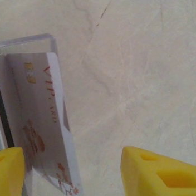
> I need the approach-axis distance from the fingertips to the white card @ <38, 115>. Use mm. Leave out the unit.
35
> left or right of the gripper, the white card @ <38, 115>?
left
